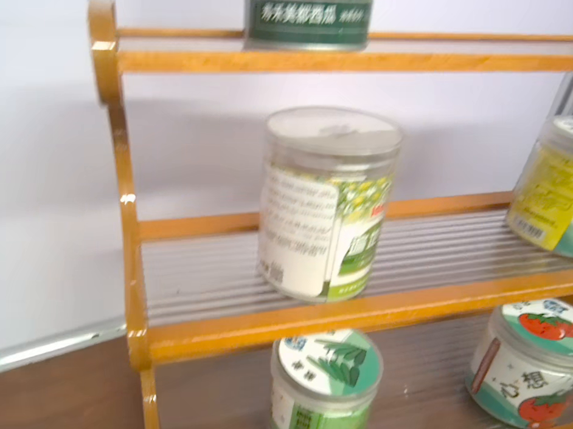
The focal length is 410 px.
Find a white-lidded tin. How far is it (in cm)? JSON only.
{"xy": [331, 158], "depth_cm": 22.9}
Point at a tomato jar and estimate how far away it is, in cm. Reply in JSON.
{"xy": [541, 349], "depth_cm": 32.8}
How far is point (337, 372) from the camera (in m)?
0.299
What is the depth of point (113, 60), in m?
0.186
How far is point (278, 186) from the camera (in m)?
0.250
